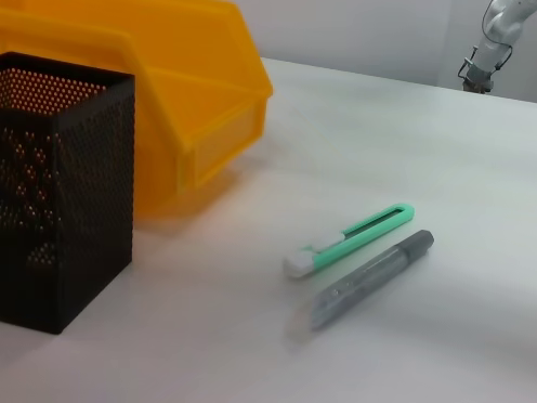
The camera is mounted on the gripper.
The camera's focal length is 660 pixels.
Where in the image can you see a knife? (351, 238)
